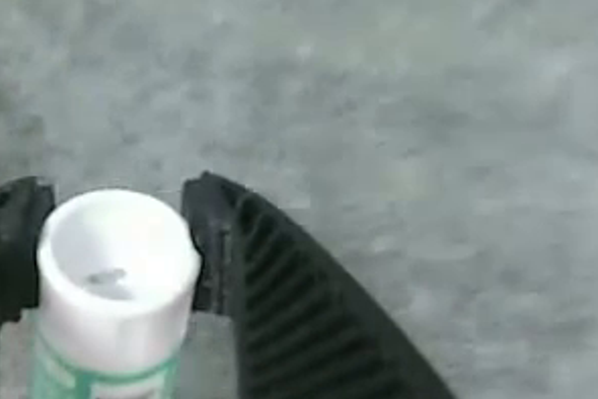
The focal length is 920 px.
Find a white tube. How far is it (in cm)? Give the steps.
Pixel: (114, 256)
Opposite edges: (33, 383), (168, 391)
Size in pixels = √((168 - 33)² + (391 - 383)²) = 135 px
Actual size ≈ 1.9 cm
Depth = focal length × actual size / size in pixels = 920 × 1.9 / 135 = 12.9 cm
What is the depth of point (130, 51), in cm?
16.7
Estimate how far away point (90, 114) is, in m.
0.172
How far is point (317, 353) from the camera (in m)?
0.098
